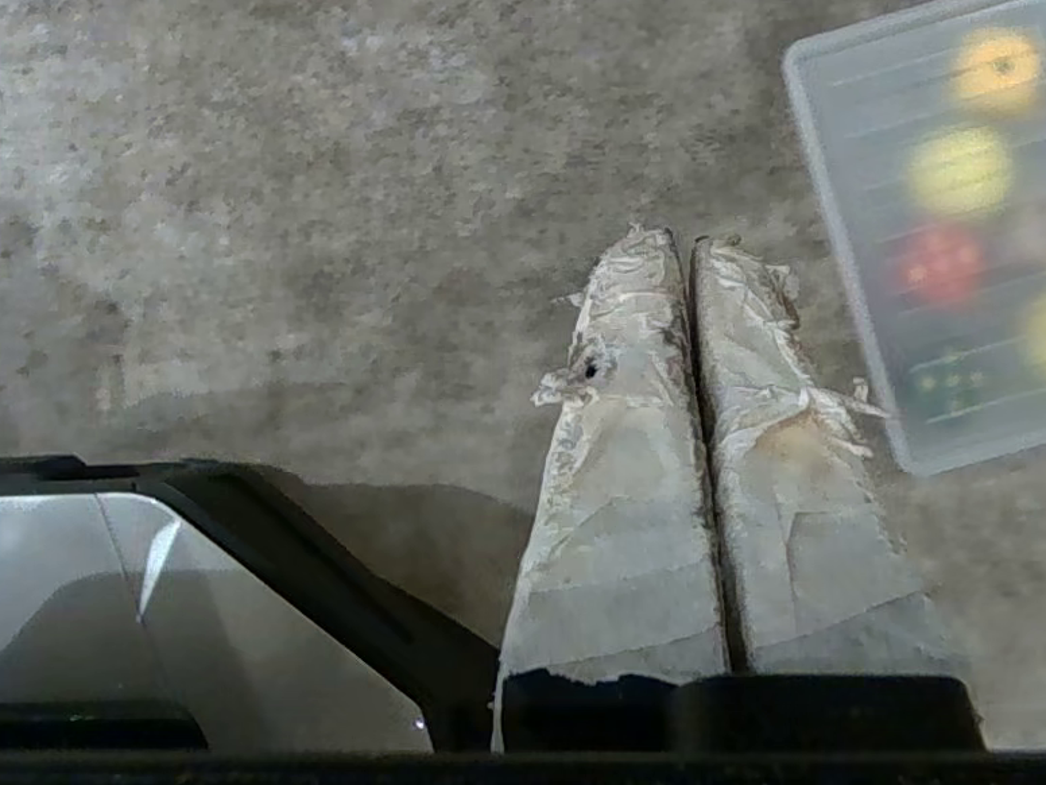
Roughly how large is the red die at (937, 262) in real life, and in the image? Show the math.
True size ≈ 5.2 cm
Endpoints: (900, 250), (979, 277)
Apparent size = √((979 - 900)² + (277 - 250)²) = 83 px
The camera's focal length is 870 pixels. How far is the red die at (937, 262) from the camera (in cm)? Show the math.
Distance from the camera = focal length · true size / apparent size = 870 · 5.2 / 83 = 54.5 cm
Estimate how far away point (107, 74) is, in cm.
63.2
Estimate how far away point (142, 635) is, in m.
0.367
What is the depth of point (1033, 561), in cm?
60.1
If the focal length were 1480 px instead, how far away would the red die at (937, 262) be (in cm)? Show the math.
Distance from the camera = focal length · true size / apparent size = 1480 · 5.2 / 83 = 92.7 cm
